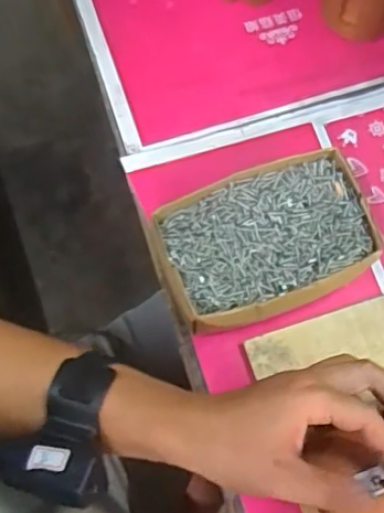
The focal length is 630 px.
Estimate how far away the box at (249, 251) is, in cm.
53.9
